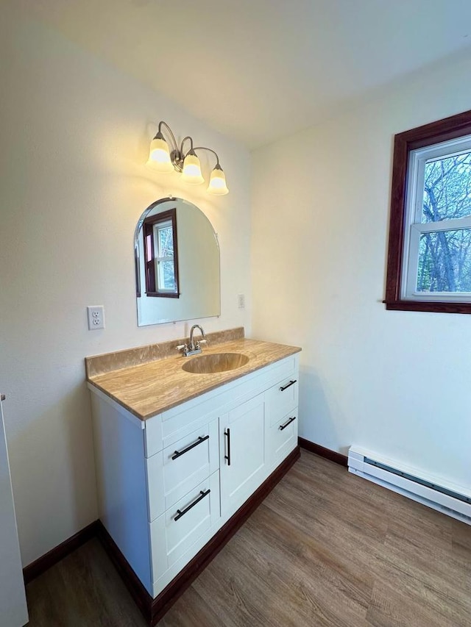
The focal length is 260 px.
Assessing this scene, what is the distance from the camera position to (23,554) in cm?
114

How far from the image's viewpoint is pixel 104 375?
1336 mm

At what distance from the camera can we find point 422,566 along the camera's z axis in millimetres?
1194

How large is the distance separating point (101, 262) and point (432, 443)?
211cm

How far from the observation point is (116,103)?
4.35 ft

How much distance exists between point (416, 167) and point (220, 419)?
178cm

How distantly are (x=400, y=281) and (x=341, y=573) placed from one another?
4.98 ft

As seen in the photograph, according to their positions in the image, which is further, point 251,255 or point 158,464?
point 251,255

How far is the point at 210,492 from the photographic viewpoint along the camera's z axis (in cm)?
122

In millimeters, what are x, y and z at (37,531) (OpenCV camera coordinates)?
(-904, 1000, 1188)

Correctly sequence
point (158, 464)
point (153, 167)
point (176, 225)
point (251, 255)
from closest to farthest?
point (158, 464) < point (153, 167) < point (176, 225) < point (251, 255)

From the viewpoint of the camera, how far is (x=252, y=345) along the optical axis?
199 cm

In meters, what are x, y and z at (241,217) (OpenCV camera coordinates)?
(0.04, -0.78, 2.11)

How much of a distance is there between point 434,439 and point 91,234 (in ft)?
7.20

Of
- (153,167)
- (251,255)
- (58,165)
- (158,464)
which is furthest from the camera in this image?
(251,255)

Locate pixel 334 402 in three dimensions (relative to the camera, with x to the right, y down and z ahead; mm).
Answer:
(716, 644, 1877)

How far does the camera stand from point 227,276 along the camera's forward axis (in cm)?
205

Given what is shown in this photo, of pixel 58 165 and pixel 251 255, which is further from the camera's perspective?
pixel 251 255

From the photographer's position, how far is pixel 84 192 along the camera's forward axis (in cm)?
125

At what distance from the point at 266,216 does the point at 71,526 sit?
2.28m

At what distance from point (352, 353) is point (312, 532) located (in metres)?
1.04

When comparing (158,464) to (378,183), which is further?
(378,183)

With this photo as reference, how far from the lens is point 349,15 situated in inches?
41.4
